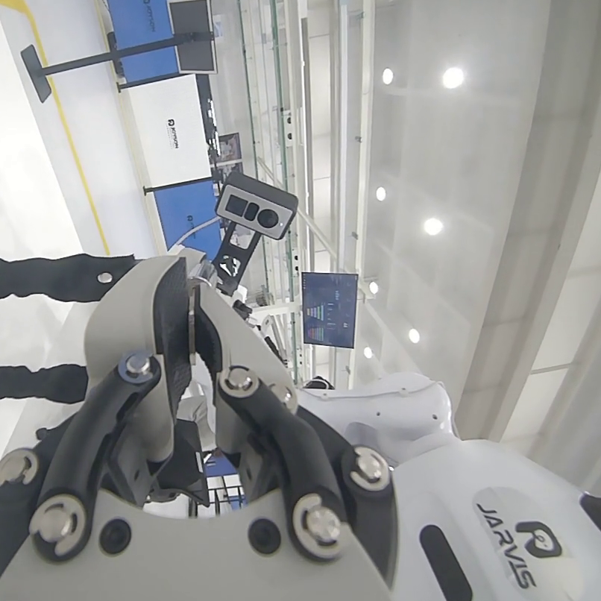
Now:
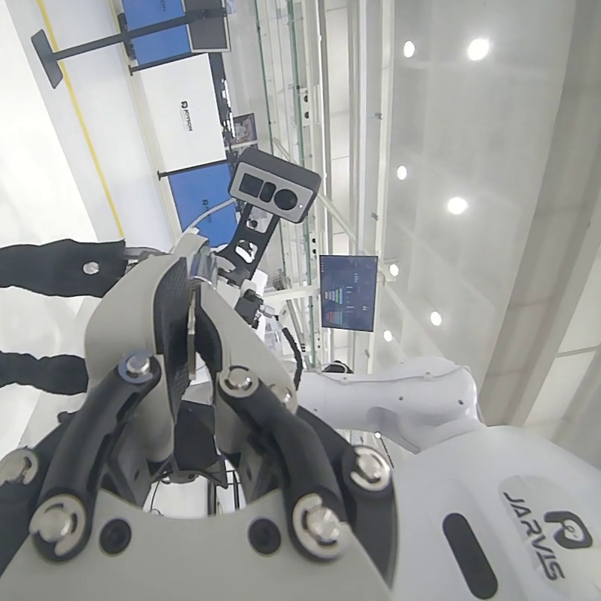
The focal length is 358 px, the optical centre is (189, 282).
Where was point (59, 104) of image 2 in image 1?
[47, 118]
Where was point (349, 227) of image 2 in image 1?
[330, 245]
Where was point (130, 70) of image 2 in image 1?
[118, 87]
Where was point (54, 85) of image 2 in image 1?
[42, 99]
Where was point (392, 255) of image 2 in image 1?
[372, 273]
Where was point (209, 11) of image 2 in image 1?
[197, 34]
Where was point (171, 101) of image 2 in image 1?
[158, 118]
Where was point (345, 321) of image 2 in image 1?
[326, 338]
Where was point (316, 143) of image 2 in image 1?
[299, 163]
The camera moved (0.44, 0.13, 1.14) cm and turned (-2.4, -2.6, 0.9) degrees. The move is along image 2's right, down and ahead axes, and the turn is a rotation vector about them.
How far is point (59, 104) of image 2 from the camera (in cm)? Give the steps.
In image 1: (47, 118)
Lens distortion: small
Without the rotation = (47, 118) rotated by (2.4, 2.6, -0.9) degrees = (60, 105)
Shift in x = 60 − 59 = 1 px, too small to triangulate
Depth by eye ≈ 239.4 cm
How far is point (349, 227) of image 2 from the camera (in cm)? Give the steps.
In image 1: (330, 245)
Lens distortion: small
Without the rotation = (330, 245) rotated by (2.4, 2.6, -0.9) degrees = (349, 227)
Shift in x = 349 − 349 = 0 px, too small to triangulate
Depth by eye ≈ 497.9 cm
